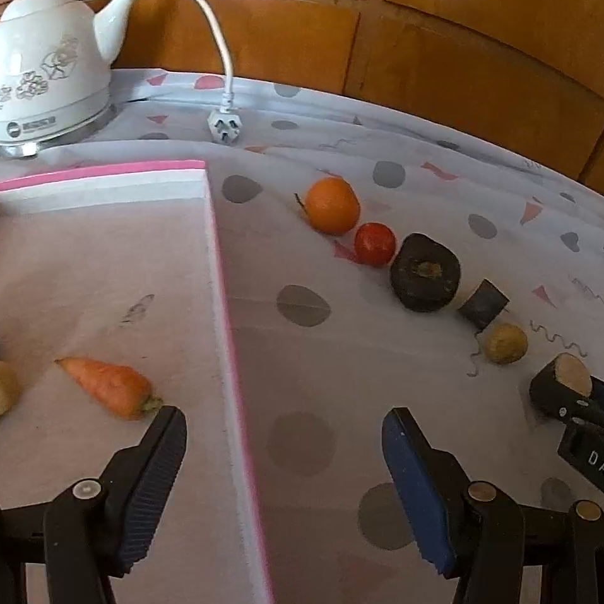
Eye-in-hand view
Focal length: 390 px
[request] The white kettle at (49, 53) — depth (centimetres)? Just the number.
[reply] 24.8
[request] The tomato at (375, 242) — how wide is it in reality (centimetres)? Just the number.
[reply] 2.7
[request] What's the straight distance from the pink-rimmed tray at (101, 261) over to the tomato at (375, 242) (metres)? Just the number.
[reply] 0.172
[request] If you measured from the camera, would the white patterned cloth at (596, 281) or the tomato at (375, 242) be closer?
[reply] tomato
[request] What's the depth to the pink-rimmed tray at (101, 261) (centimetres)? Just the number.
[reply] 21.5
